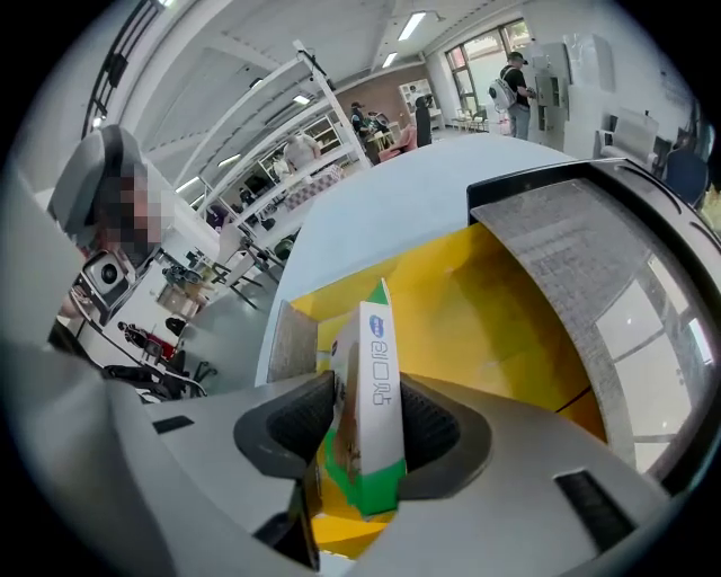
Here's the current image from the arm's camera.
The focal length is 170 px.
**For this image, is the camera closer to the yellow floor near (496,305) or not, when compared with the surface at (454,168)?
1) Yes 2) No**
1)

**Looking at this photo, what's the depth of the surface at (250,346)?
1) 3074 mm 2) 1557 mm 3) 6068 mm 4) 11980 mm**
2)

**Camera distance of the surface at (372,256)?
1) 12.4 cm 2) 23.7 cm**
2)

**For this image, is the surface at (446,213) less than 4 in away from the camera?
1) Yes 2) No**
2)

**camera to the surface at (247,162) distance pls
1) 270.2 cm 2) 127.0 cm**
2)

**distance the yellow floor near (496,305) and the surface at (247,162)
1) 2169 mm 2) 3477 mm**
1)

